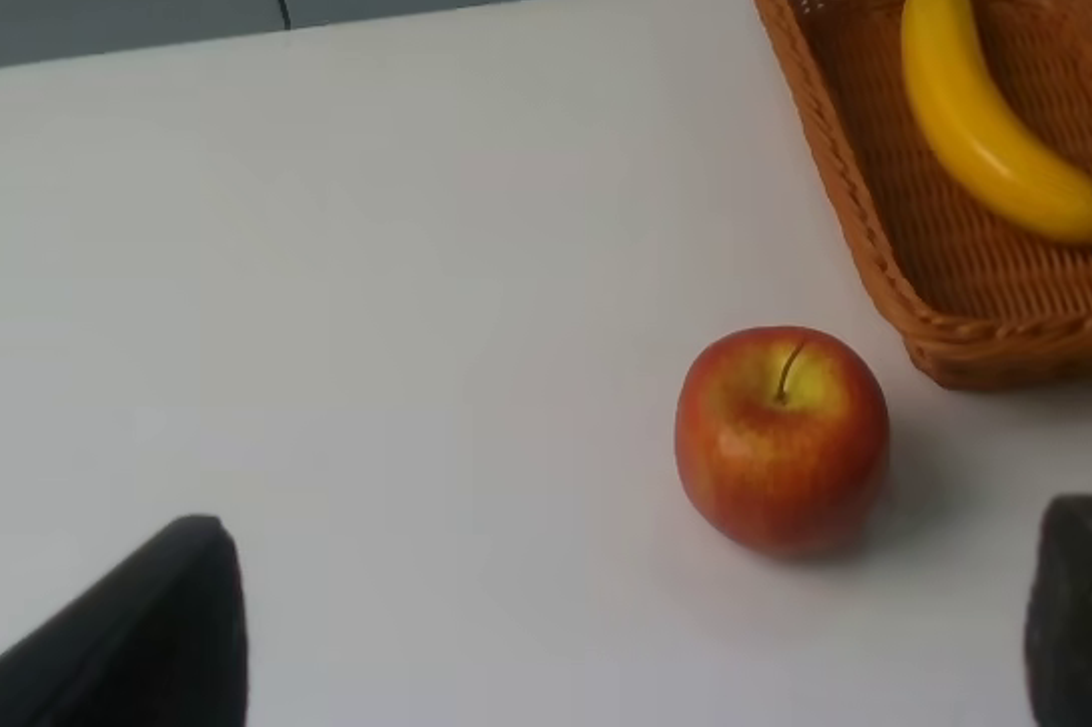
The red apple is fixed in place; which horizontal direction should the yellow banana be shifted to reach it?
left
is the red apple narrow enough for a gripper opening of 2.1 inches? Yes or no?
No.
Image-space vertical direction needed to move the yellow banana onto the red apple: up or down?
down
